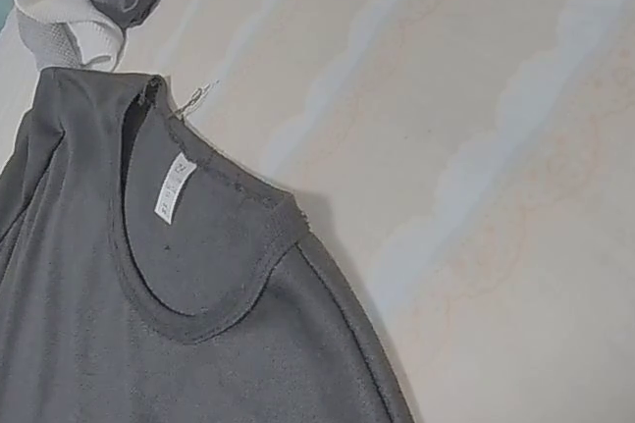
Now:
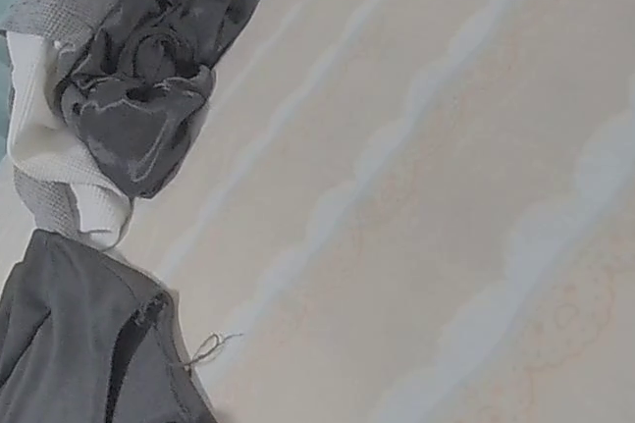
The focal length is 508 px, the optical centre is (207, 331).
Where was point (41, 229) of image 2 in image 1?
[48, 67]
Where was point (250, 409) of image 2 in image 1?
[227, 121]
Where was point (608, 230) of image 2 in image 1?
out of view
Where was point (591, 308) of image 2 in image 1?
out of view
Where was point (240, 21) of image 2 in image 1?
out of view
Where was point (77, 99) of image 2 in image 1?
out of view
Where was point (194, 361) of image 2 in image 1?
[184, 109]
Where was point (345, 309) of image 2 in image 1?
[288, 37]
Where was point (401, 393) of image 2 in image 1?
[325, 69]
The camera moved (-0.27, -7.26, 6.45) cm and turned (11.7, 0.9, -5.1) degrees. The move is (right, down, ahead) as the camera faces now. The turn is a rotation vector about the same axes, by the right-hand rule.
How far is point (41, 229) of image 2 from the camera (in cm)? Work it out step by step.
In image 1: (48, 67)
Lens distortion: too large to triangulate
Depth by eye ≈ 34.9 cm
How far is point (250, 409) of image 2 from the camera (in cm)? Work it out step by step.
In image 1: (227, 121)
Lens distortion: too large to triangulate
Depth by eye ≈ 16.7 cm
